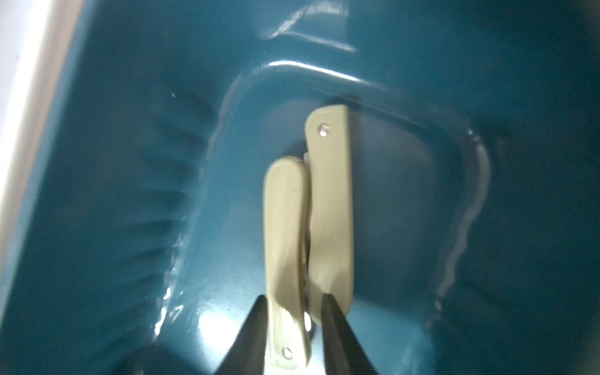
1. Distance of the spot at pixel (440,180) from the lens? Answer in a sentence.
Seen from the camera, the spot at pixel (440,180) lies at a depth of 9.8 cm.
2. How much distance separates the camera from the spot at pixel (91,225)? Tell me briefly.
The spot at pixel (91,225) sits 7.7 cm from the camera.
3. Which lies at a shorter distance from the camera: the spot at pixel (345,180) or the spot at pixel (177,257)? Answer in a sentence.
Checking the spot at pixel (345,180) against the spot at pixel (177,257), the one with less depth is the spot at pixel (345,180).
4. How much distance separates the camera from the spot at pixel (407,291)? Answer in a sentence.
Seen from the camera, the spot at pixel (407,291) lies at a depth of 10.1 cm.
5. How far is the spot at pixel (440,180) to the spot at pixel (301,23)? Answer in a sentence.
The distance separating the spot at pixel (440,180) and the spot at pixel (301,23) is roughly 9.0 cm.
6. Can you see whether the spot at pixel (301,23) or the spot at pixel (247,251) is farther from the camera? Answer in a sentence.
Of the two, the spot at pixel (301,23) and the spot at pixel (247,251), the farther is the spot at pixel (247,251).
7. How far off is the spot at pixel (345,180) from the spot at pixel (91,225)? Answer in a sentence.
From the spot at pixel (91,225) to the spot at pixel (345,180) it is 10.0 cm.
